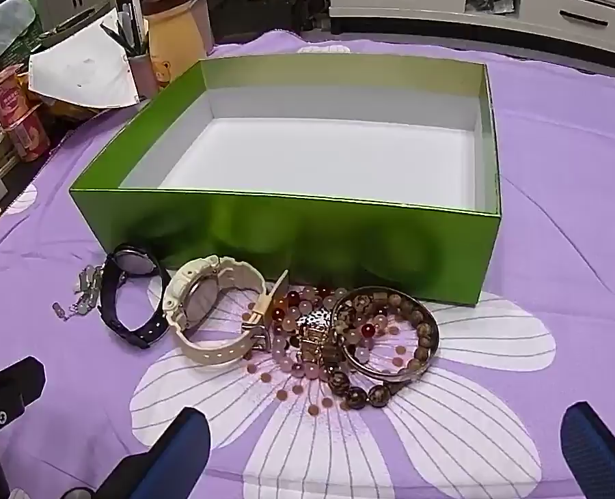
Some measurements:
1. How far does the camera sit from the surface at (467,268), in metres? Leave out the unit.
0.214
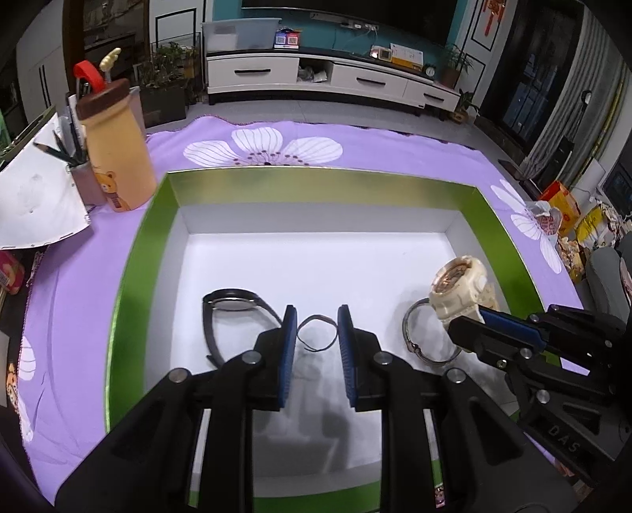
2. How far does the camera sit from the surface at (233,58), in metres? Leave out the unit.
1.100
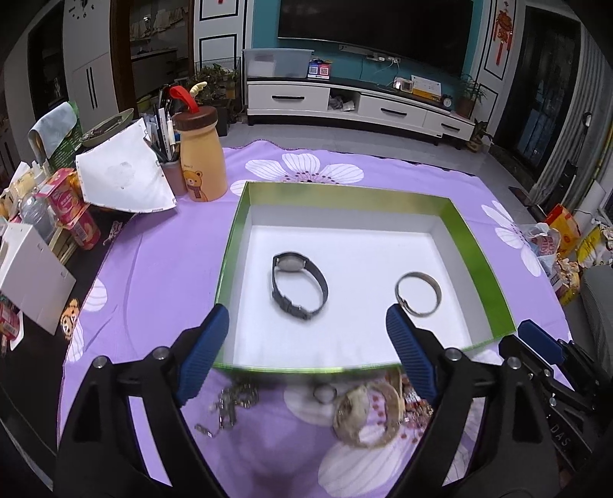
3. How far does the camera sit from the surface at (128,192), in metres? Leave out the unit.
0.267
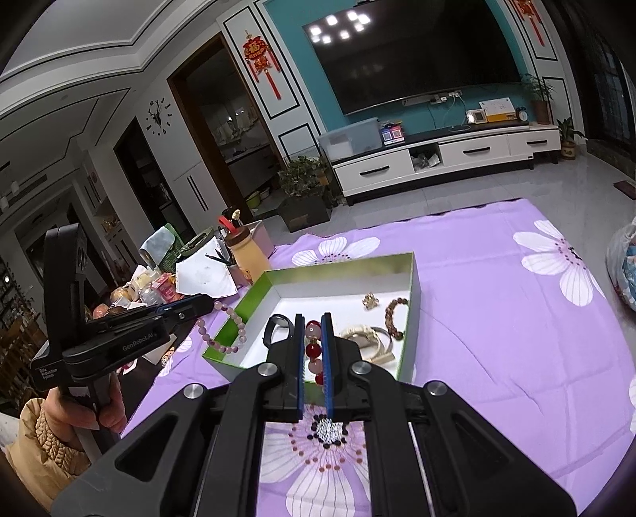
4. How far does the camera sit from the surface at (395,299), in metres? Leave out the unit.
0.361
